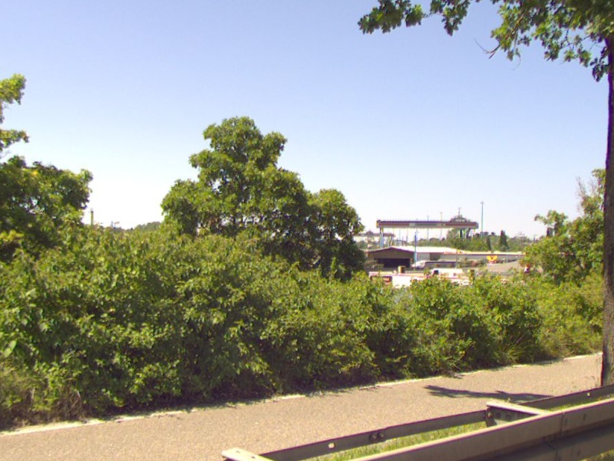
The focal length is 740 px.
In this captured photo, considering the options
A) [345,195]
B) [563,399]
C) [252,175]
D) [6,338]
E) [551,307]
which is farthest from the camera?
[345,195]

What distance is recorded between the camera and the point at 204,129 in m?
17.2

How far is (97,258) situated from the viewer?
281 inches

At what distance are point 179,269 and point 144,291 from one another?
44 cm

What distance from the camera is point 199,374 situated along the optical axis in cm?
765

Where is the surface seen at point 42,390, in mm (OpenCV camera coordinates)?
(-2262, 1312, 6068)

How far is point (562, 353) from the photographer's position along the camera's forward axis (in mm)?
13045

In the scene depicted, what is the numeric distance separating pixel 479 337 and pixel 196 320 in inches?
224

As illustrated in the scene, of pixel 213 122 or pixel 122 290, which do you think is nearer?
pixel 122 290

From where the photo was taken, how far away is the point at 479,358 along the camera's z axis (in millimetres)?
11334

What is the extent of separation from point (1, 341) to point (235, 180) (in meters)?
10.9

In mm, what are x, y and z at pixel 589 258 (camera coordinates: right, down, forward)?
(9414, 957, 25847)

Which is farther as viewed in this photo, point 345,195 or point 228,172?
point 345,195

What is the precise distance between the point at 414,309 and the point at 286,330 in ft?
8.51

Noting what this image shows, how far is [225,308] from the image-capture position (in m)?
7.80

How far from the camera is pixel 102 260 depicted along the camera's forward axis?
7059 mm

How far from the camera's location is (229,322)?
7.84 m

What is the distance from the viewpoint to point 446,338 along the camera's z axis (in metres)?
10.3

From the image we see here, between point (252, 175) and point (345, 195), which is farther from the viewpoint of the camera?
point (345, 195)

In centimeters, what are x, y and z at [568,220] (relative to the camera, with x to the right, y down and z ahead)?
(861, -27, 2555)

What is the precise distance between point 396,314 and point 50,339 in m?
4.85

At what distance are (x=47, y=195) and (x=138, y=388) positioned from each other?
330 centimetres

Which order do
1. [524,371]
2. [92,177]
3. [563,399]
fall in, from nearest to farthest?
[563,399] < [92,177] < [524,371]
